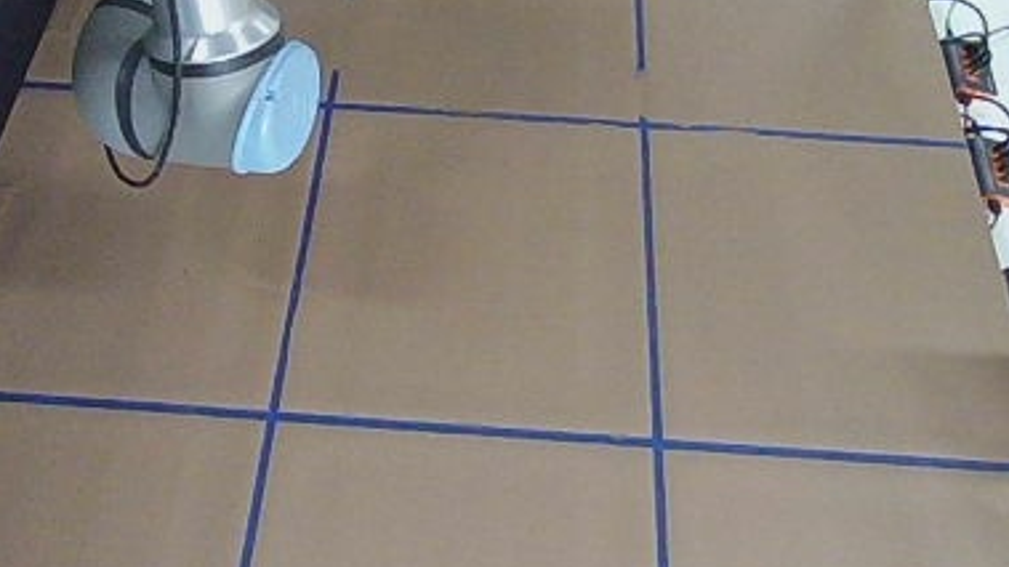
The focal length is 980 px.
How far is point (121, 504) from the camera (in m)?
0.971
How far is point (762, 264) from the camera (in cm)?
112.7
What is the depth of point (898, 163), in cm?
120.5
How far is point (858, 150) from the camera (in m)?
1.219
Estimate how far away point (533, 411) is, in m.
1.025
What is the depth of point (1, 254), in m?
1.125
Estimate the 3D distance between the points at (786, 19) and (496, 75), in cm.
41.1
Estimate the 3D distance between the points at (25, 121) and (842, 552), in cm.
104.8
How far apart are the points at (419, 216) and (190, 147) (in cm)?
37.7
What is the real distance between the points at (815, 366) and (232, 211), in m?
0.678
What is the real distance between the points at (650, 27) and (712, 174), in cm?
24.5
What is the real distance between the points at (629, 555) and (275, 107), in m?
0.546
